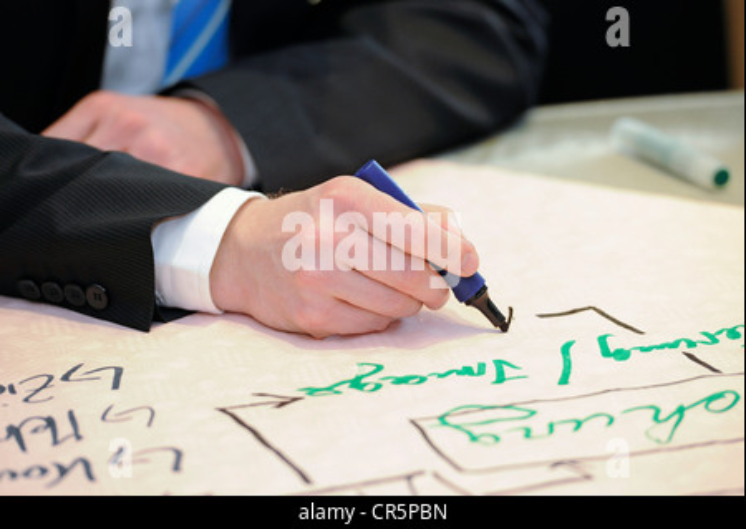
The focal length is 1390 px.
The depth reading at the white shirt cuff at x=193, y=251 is 68 centimeters.
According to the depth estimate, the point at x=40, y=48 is 85 centimeters from the camera.
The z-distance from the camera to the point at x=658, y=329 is 64 centimeters.
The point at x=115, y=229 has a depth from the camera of 68 centimeters.
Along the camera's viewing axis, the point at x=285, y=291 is 65 centimeters out.
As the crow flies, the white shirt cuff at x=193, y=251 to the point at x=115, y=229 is 4 centimeters.
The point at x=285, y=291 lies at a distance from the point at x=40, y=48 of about 29 centimeters.
